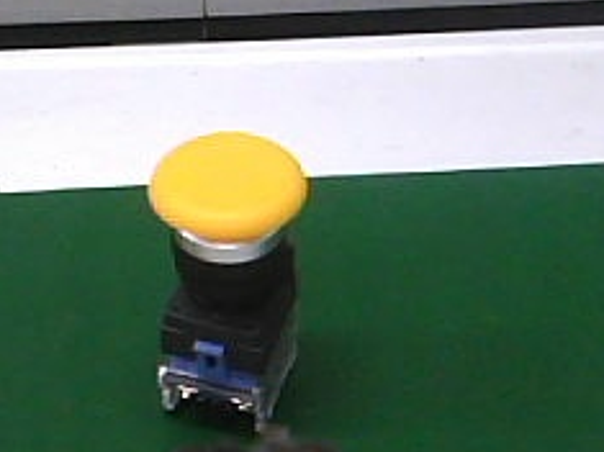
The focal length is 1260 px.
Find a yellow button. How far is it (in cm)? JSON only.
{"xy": [230, 186], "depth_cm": 30.0}
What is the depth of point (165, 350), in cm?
32.9
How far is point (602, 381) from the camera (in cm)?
35.0
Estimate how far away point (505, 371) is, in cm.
35.3
